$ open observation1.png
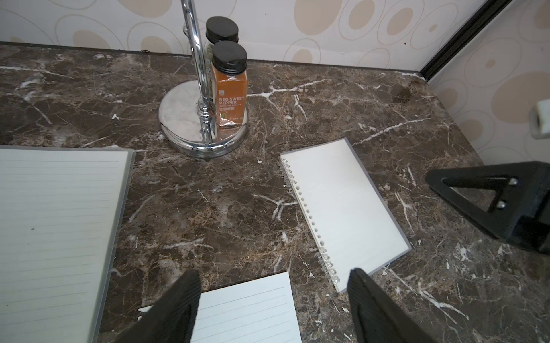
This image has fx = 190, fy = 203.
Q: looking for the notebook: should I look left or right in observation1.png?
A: right
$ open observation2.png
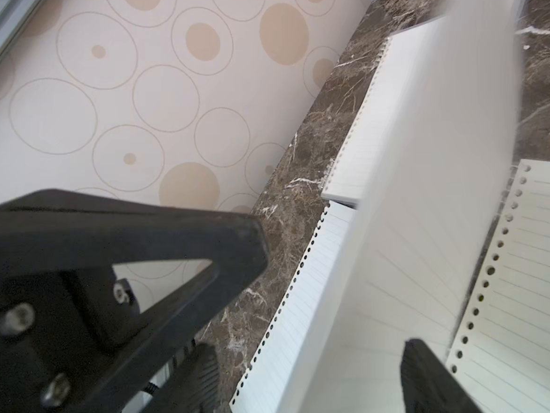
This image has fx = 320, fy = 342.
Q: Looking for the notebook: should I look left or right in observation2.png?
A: right
